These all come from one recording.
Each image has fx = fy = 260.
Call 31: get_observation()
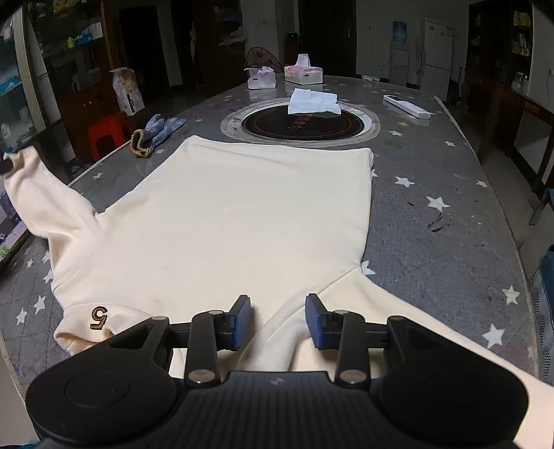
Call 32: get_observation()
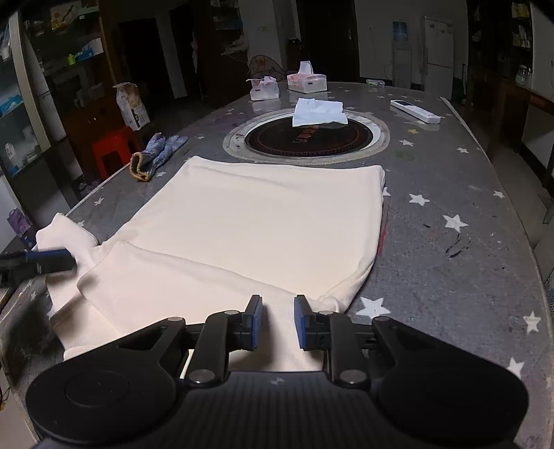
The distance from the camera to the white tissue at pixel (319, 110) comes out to 52 centimeters.
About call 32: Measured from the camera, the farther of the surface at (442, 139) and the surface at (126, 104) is the surface at (126, 104).
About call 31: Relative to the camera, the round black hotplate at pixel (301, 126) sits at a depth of 44 centimeters.
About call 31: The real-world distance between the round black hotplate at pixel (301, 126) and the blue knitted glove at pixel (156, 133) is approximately 27 centimeters.
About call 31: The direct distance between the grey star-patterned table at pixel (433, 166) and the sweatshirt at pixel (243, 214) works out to 28 centimeters.
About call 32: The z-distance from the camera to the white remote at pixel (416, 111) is 47 centimeters.
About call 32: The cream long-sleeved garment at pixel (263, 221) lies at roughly 25 centimeters from the camera.
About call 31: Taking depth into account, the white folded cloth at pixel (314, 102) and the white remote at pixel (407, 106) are 23 centimeters apart.
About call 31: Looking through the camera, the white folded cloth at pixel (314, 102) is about 54 centimeters away.
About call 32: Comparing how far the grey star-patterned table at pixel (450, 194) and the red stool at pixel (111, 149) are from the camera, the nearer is the grey star-patterned table.
